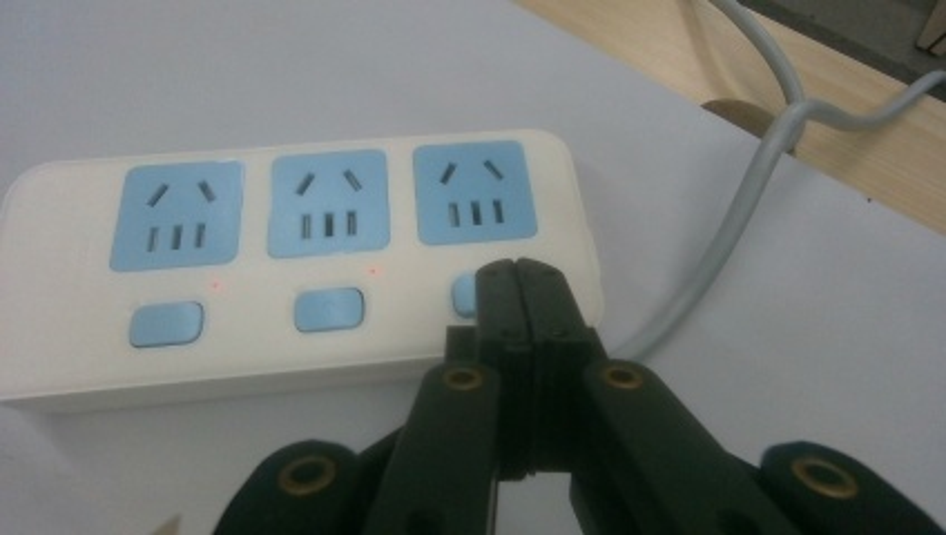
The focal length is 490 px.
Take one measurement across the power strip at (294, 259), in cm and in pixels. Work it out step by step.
Actual size: about 7.1 cm
Edges: (286, 148), (304, 385)
Size in pixels = sqrt((304 - 286)^2 + (385 - 148)^2) = 238 px
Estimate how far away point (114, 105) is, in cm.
18.8
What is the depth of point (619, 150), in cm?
18.9
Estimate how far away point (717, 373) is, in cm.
15.7
